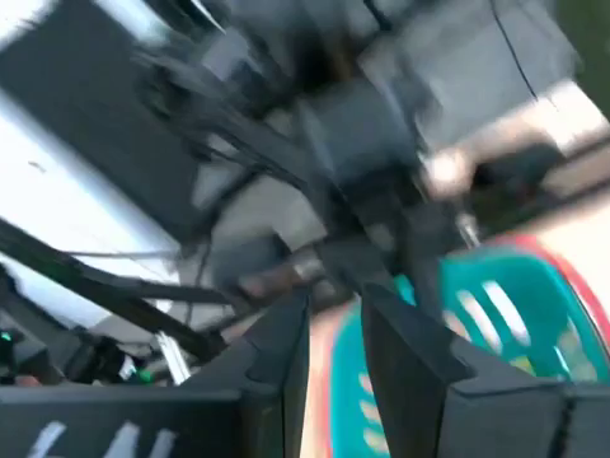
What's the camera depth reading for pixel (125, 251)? approximately 3.04 meters
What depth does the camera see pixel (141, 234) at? approximately 3.16 meters
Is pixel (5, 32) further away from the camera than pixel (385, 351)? yes
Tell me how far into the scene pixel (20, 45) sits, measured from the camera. approximately 2.65 meters
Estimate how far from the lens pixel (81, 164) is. approximately 2.96 meters
